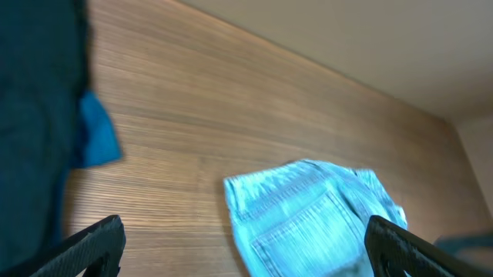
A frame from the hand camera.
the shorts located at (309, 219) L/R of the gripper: right
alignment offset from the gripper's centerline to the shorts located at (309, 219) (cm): right: 8.1, then down: 16.5
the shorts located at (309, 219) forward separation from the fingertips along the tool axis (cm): 17.5
